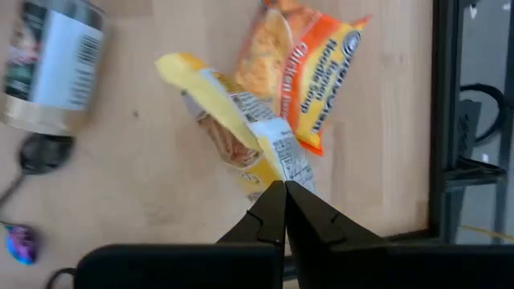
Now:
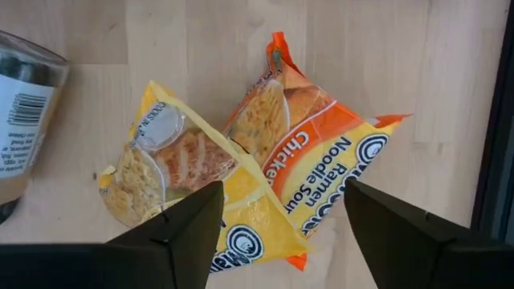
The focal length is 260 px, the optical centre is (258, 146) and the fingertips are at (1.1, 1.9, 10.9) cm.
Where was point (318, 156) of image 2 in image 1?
[316, 58]
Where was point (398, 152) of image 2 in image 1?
[371, 63]
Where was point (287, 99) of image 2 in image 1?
[286, 20]
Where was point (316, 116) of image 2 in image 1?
[309, 27]
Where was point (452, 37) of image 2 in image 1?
out of view
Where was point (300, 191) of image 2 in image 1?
[310, 90]
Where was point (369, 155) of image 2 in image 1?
[351, 48]
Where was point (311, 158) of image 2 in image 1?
[312, 62]
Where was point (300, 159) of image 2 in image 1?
[305, 63]
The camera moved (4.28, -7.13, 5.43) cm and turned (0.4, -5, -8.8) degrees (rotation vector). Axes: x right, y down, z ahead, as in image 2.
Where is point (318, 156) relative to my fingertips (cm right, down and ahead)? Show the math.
Match in image 1: (316, 58)
Lens distortion: small
With the camera's turn undone = (316, 58) rotated by (-0.4, 5, 8.8) degrees = (353, 70)
Shift in y = 70 - 156 = -86 px
Pixels from centre = 70 - 146 = -76 px
Depth = (focal length * move down - pixels from centre * move ahead) / shift = (260 * (-7.13) - (-76) * 5.43) / (-86) = (-1853.8 - (-412.68)) / (-86) = -1441.12 / (-86) = 16.8 cm
Right of the camera = (x - centre x) * depth / focal length = (318 - 258) * 16.8 / 260 = 3.9 cm
Down from the camera = (y - centre y) * depth / focal length = (156 - 146) * 16.8 / 260 = 0.6 cm
Offset = (right, down, depth) - fingertips = (3.9, 0.6, 16.8) - (1.1, 1.9, 10.9) = (2.8, -1.3, 5.9) cm
Between the fingers? no
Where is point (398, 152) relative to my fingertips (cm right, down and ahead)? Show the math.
Match in image 1: (371, 63)
Lens distortion: small
With the camera's turn undone = (371, 63) rotated by (-0.4, 5, 8.8) degrees = (411, 82)
Shift in y = 82 - 152 = -70 px
Pixels from centre = 82 - 146 = -64 px
Depth = (focal length * move down - pixels from centre * move ahead) / shift = (260 * (-7.13) - (-64) * 5.43) / (-70) = (-1853.8 - (-347.52)) / (-70) = -1506.28 / (-70) = 21.5 cm
Right of the camera ≈ 11.8 cm
Down from the camera ≈ 0.5 cm
Offset = (right, down, depth) - fingertips = (11.8, 0.5, 21.5) - (1.1, 1.9, 10.9) = (10.7, -1.4, 10.6) cm
Between the fingers? no
